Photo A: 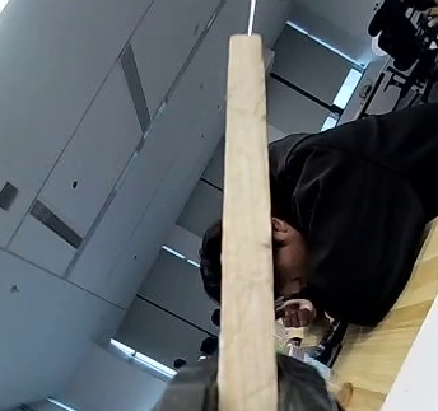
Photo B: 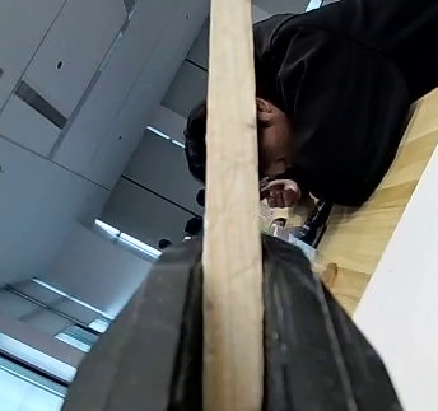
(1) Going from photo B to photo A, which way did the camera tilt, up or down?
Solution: Up.
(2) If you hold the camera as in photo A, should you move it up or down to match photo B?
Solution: Down.
